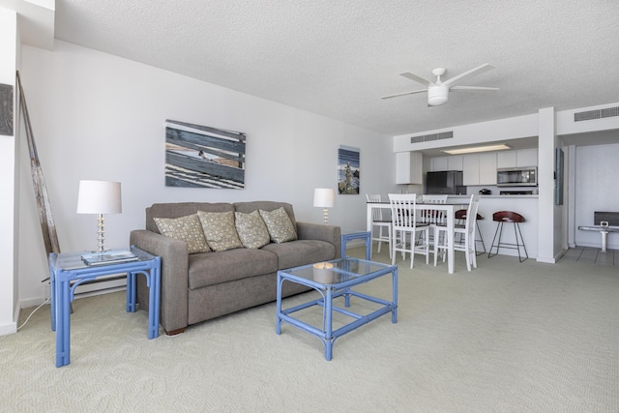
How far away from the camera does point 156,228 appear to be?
2.82 m

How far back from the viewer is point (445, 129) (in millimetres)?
6293

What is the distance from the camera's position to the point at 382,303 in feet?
8.26

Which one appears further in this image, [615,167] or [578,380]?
[615,167]

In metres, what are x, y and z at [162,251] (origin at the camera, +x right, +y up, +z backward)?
(-1.02, -0.32, -2.21)

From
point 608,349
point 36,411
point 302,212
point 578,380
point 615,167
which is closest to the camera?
point 36,411

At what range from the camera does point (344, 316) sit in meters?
2.54

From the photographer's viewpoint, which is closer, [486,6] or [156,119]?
[486,6]

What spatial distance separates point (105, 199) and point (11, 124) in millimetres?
866

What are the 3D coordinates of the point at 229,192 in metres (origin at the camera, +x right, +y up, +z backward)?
(-1.03, 0.18, -4.10)

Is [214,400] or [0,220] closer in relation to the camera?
[214,400]

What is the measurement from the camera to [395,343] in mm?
2090

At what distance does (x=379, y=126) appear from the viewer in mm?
6129

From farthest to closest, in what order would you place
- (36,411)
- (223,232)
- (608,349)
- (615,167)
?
1. (615,167)
2. (223,232)
3. (608,349)
4. (36,411)

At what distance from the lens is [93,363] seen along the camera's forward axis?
180 cm

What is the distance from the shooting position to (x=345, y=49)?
120 inches

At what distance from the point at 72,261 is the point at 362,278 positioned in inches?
75.1

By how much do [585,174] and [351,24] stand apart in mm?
6789

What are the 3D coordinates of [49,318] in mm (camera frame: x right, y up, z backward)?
(-2031, -878, -2475)

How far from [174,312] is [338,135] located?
14.2ft

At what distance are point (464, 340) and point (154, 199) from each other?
321 cm

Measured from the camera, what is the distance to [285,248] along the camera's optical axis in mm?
3035

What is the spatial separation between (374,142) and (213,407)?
5871mm
